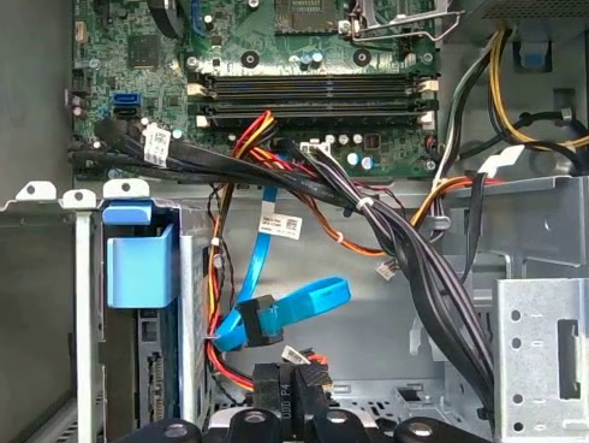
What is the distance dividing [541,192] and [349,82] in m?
0.148

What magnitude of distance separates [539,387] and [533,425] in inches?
0.55

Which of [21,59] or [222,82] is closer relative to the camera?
[21,59]

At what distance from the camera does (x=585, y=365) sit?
0.596ft

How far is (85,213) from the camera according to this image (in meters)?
0.176

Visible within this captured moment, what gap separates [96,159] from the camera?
0.260m

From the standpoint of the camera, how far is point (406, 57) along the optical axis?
322 millimetres

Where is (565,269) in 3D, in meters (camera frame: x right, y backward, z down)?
(0.105, -0.194, 0.018)

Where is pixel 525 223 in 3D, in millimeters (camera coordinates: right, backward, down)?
(104, -224, 1)

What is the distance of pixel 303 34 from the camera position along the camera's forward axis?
317mm

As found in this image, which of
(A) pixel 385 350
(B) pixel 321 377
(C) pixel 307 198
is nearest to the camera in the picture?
(B) pixel 321 377

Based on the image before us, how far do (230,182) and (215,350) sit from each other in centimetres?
8.8

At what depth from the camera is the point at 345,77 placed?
313 millimetres

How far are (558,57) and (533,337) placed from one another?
0.244 m

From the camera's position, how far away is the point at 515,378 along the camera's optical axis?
181 millimetres

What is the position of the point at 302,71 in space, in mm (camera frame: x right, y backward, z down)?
(5, -318, -101)

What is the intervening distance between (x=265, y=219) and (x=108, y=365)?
0.125 m

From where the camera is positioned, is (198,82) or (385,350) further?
(385,350)

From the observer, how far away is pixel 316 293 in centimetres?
21.0

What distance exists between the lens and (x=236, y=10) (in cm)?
31.5

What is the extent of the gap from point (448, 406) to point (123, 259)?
0.800ft

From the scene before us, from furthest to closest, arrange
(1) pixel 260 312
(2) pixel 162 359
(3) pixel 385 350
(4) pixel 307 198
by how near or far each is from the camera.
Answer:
1. (3) pixel 385 350
2. (4) pixel 307 198
3. (1) pixel 260 312
4. (2) pixel 162 359

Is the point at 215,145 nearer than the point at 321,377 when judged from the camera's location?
No
